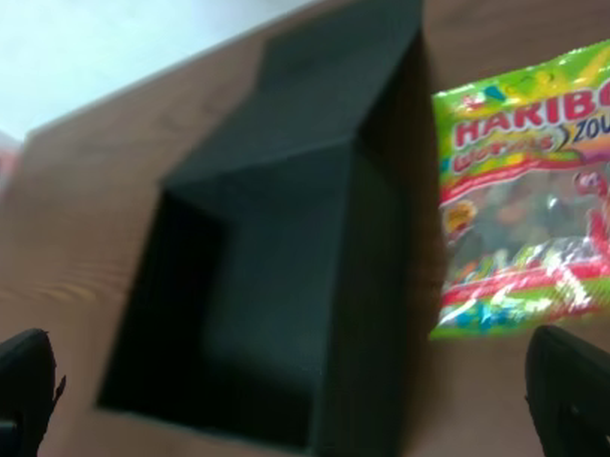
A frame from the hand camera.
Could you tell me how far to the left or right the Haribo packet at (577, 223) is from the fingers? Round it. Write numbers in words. right: six inches
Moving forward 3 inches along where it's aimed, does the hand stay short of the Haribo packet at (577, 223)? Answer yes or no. yes
